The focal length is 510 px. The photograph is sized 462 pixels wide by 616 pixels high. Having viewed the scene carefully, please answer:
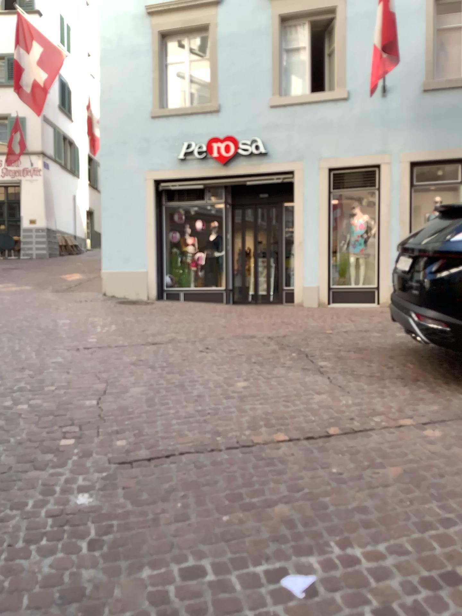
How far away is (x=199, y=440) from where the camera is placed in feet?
10.8

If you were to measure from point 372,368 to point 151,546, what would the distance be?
316 cm

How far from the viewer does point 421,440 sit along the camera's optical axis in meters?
3.23

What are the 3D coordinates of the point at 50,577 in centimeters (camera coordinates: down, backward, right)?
(107, -201, -72)

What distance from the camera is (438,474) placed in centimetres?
279

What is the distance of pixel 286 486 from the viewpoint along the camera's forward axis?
270 cm

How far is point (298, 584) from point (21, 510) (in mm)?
1388

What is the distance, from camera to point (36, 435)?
3340mm

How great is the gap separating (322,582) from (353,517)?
19.3 inches

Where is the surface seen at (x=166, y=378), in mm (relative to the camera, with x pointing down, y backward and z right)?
(643, -4566, -593)

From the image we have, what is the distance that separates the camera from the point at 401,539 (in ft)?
7.25

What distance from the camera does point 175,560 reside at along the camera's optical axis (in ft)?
6.88

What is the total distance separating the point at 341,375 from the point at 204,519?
2529 millimetres

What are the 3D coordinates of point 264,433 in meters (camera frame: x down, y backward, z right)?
(0.85, -3.40, 0.22)

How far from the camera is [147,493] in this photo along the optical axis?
2648 millimetres

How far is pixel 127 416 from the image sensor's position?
3.67 m
